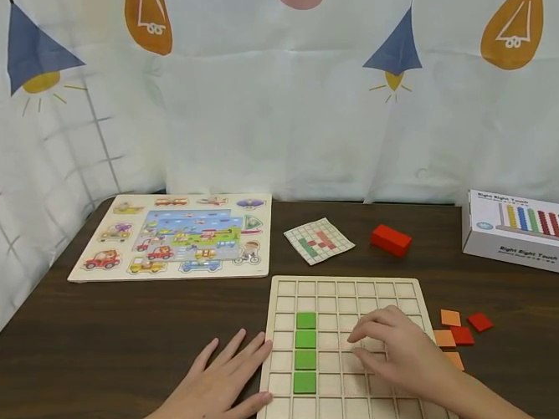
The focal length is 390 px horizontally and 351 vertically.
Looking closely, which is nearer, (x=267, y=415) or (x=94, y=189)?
(x=267, y=415)

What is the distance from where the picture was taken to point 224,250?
0.656 m

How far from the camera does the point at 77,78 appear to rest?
0.620 metres

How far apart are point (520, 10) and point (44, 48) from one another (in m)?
0.678

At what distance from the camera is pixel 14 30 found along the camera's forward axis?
1.691 ft

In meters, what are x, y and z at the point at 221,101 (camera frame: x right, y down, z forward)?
(-0.098, -0.203, 0.649)

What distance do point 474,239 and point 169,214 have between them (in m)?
0.536

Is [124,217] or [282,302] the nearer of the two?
[282,302]

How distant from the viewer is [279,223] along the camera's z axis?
71.4 centimetres

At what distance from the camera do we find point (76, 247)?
0.671 metres

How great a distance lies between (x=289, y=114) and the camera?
0.671 m

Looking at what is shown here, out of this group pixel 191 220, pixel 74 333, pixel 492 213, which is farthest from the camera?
pixel 191 220

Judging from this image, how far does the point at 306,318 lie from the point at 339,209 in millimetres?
274

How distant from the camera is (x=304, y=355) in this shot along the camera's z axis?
0.509 m

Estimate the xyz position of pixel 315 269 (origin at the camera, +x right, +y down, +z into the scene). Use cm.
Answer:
(5.9, 10.6, 62.7)

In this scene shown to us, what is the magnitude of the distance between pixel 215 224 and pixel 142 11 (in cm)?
39.0

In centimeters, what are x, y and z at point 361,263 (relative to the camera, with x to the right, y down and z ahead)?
(13.4, 9.8, 63.4)

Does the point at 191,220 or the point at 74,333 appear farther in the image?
the point at 191,220

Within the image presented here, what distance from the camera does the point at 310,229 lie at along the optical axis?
2.296 feet

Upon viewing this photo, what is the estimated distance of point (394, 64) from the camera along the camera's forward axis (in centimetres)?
56.1

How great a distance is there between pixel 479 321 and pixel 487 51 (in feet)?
1.419

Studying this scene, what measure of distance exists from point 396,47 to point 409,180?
300 mm

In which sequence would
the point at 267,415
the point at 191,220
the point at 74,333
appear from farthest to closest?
the point at 191,220, the point at 74,333, the point at 267,415
